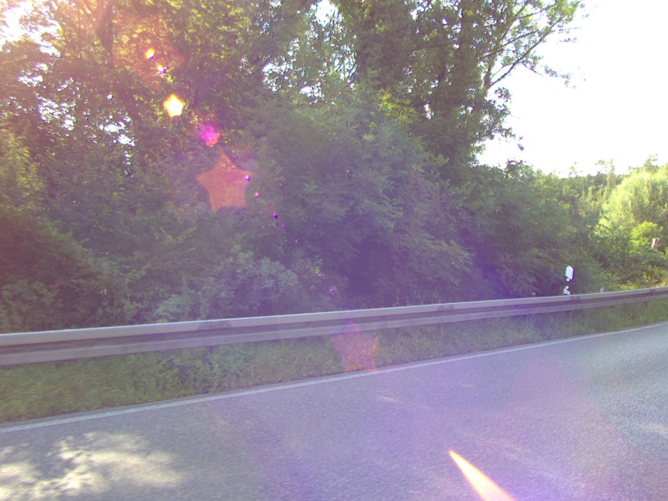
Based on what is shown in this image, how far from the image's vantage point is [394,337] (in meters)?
7.74

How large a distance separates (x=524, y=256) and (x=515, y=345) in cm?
290

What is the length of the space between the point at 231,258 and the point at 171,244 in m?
1.62

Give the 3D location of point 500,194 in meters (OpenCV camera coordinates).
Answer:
(3.73, -1.22, 11.77)

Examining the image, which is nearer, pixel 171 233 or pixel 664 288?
pixel 171 233

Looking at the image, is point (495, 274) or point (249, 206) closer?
point (249, 206)

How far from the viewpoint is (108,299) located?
771 centimetres

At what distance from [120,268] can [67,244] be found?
1.00m

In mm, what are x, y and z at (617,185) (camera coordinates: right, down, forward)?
(31040, -6807, 58106)

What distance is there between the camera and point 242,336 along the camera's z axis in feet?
20.6

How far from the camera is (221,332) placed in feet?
20.1

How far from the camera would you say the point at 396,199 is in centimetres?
1127

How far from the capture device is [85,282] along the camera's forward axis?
7213 millimetres

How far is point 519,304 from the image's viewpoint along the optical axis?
984 cm

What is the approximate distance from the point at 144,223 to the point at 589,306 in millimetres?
9938

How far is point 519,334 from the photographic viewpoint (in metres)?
9.26

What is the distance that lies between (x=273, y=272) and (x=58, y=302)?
3.41 m

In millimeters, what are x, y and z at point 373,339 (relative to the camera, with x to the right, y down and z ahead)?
(584, 1295, 7818)

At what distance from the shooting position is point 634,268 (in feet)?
90.8

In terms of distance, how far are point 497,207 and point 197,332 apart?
701 cm

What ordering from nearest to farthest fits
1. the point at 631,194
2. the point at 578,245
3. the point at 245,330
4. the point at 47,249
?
the point at 245,330, the point at 47,249, the point at 578,245, the point at 631,194

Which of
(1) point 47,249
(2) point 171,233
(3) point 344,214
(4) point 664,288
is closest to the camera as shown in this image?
(1) point 47,249

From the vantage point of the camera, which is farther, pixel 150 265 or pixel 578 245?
pixel 578 245
